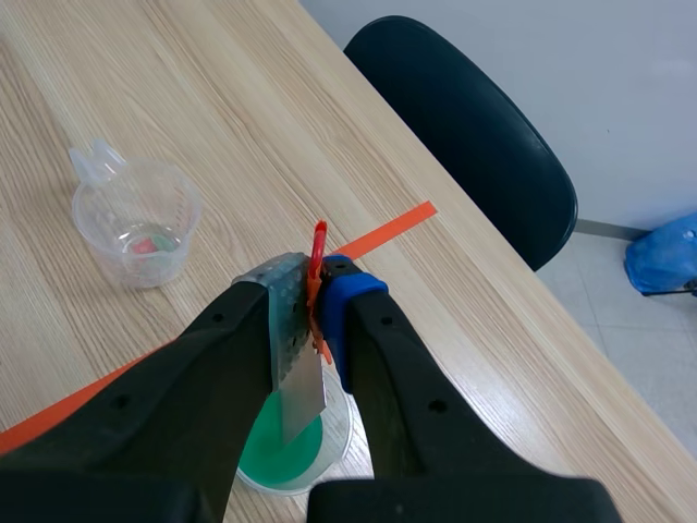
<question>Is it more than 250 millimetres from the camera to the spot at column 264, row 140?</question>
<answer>yep</answer>
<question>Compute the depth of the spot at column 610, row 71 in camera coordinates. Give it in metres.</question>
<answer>Maybe 1.035 metres.</answer>
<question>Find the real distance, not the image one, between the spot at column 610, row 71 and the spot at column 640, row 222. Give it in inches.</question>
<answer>Best guess: 34.2 inches.</answer>
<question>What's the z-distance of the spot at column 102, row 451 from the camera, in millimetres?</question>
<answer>It's about 53 millimetres away.</answer>
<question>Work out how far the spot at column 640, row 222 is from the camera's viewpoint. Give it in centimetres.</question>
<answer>That's 166.8 centimetres.</answer>
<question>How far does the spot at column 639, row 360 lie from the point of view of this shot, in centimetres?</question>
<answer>That's 151.9 centimetres.</answer>
